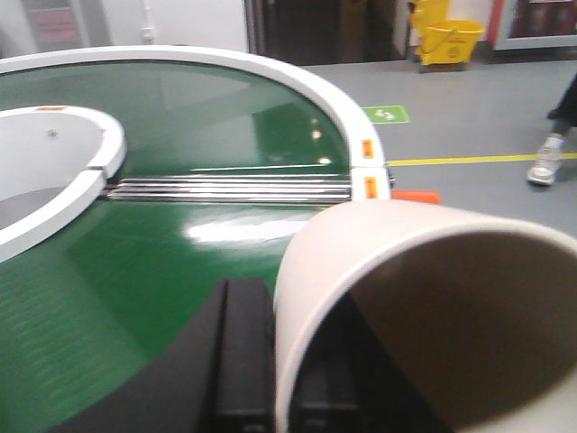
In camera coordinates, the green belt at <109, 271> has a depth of 67.7 cm.
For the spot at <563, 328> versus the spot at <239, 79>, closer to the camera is the spot at <563, 328>.
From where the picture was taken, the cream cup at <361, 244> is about 10.4 cm away.
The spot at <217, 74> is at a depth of 138.8 cm.
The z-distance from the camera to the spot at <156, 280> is 65.7 cm.
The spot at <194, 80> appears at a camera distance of 135.4 cm.
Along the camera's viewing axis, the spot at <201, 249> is 70.8 cm out.
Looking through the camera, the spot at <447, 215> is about 10.6 cm away.
